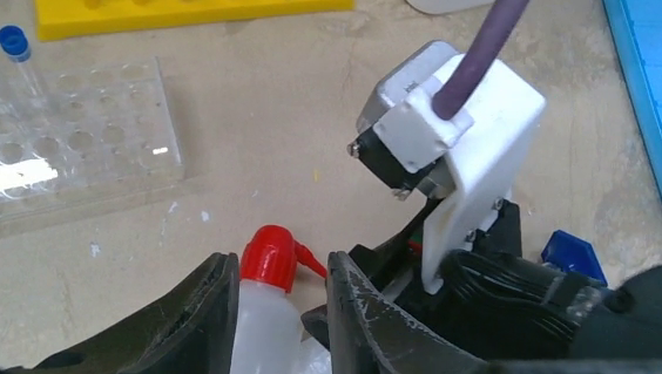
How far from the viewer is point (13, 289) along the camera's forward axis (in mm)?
289

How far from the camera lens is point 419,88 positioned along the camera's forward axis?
146 mm

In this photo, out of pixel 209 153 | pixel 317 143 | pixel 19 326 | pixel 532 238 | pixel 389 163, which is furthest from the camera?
pixel 532 238

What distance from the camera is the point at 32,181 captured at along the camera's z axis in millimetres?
306

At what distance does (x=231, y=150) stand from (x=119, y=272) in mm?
109

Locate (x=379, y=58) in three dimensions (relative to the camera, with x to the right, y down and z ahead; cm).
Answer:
(3.9, -10.4, 40.7)

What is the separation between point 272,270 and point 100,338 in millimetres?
213

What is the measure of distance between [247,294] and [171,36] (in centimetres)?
19.9

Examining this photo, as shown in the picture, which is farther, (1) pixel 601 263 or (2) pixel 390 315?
(1) pixel 601 263

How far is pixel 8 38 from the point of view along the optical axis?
24.6 centimetres

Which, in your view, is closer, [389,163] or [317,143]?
[389,163]

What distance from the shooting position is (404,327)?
0.300ft

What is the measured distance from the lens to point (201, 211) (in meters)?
0.334

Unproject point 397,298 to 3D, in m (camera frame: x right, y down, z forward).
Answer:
(0.024, 0.041, 0.186)

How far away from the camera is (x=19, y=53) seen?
0.249 m

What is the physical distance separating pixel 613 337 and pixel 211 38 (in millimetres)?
334

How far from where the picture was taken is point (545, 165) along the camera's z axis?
1.399ft

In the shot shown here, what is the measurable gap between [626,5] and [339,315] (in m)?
0.516

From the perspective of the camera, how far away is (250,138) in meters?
0.357

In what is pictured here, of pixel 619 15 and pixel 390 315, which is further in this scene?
pixel 619 15

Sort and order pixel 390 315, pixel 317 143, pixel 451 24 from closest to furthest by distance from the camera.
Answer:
1. pixel 390 315
2. pixel 317 143
3. pixel 451 24

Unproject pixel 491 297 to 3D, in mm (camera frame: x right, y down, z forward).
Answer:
(56, 39, 181)

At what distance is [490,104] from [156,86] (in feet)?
0.845
